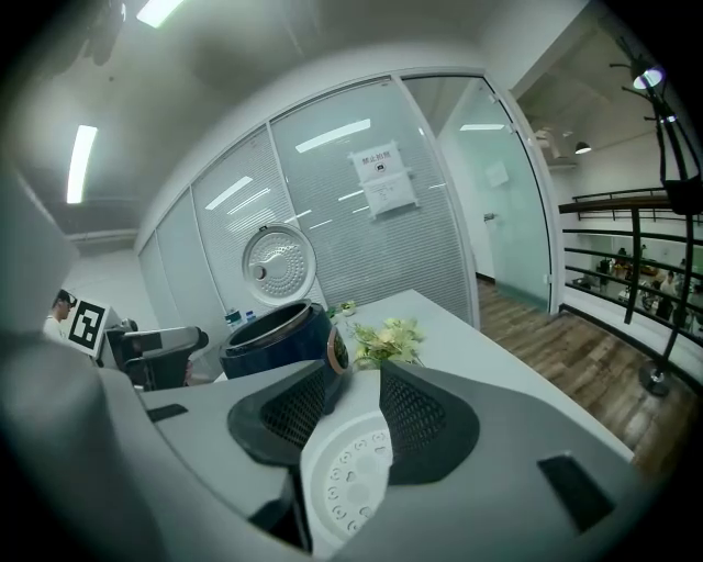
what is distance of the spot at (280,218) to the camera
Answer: 117.7 centimetres.
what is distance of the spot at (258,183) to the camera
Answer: 115.0 centimetres.
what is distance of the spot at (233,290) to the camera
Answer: 139.3 centimetres.
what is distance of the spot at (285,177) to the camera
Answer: 111.0 centimetres.
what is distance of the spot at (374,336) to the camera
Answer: 44.1 centimetres.
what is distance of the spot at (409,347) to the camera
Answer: 39.1 centimetres.
